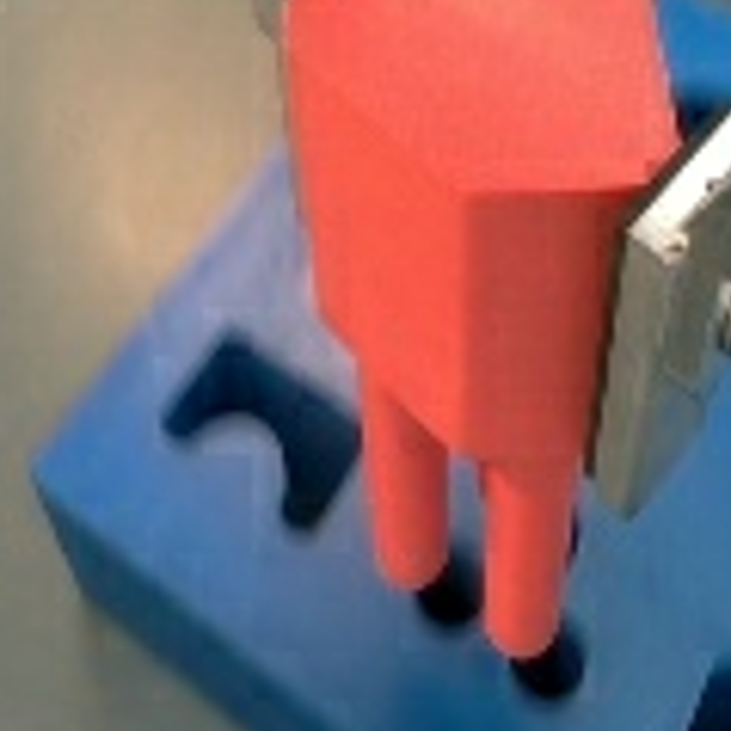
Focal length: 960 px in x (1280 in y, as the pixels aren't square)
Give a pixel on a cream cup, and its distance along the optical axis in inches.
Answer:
This photo doesn't show any cream cup.
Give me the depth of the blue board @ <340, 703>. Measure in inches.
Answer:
Around 8.5 in
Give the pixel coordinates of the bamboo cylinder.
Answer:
I don't see any bamboo cylinder in this image.
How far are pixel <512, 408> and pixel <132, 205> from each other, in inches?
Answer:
Around 10.4 in
